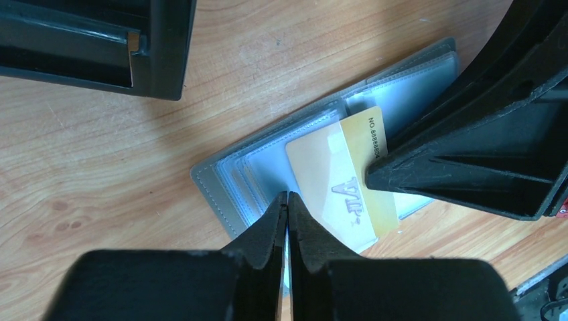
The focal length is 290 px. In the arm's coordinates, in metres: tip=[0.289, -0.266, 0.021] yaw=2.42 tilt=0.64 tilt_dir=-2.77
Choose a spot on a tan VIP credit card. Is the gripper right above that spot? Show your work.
Tan VIP credit card: pixel (332, 154)
Spot straight below the gripper: (278, 186)
Error right in the picture ≈ 0.025 m
Error up in the picture ≈ 0.020 m
Picture right, in the arm's axes = (cos(yaw), sin(yaw)) = (cos(2.42), sin(2.42)) = (-0.751, 0.661)
Picture up, in the arm's axes = (-sin(yaw), cos(yaw)) = (-0.661, -0.751)
Move = error right · picture right + error up · picture up = 0.025 · (-0.751, 0.661) + 0.020 · (-0.661, -0.751) = (-0.032, 0.002) m
Target = tip + move = (0.289, -0.266) + (-0.032, 0.002) = (0.257, -0.264) m
Distance to move = √((-0.032)² + 0.002²) = 0.032 m
Lined up (within 0.02 m)? 0.032 ≥ 0.02, so no
